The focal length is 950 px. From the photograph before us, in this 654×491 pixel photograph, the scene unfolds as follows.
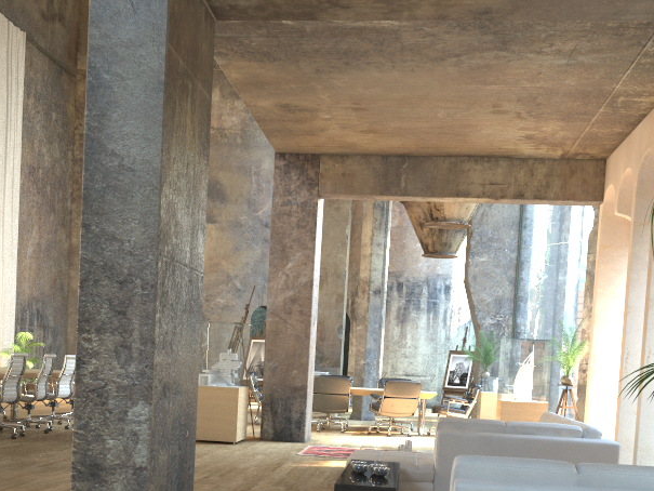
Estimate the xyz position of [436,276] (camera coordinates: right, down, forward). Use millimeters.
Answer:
(2950, 860, 26227)

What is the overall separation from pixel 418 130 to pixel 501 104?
4.65 ft

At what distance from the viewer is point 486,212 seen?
19209 mm

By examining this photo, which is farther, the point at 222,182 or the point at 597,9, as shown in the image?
the point at 222,182

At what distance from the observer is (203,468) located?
9.00 metres

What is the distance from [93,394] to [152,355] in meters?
0.40

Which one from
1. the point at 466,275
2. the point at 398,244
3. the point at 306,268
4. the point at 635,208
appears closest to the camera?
the point at 635,208

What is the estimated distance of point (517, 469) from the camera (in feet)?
13.3

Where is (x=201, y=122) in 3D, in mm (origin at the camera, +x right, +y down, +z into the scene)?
(-787, -751, 6138)

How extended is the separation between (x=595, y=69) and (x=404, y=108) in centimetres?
221

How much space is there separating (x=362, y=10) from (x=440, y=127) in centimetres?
529

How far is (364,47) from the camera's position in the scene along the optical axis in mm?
8755

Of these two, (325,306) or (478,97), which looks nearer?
(478,97)

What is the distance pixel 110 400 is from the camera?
16.7 feet

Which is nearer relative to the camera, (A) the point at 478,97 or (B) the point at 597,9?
(B) the point at 597,9

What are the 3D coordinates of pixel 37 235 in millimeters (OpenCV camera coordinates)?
(-7595, -280, 25012)

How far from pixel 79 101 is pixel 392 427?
662 inches

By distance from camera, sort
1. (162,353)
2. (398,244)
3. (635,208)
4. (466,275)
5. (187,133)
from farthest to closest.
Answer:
(398,244)
(466,275)
(635,208)
(187,133)
(162,353)

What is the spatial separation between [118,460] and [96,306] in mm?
851

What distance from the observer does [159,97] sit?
5282 millimetres

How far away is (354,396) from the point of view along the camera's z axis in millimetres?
18758

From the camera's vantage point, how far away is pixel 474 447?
7.16m

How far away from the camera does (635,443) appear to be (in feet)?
31.4
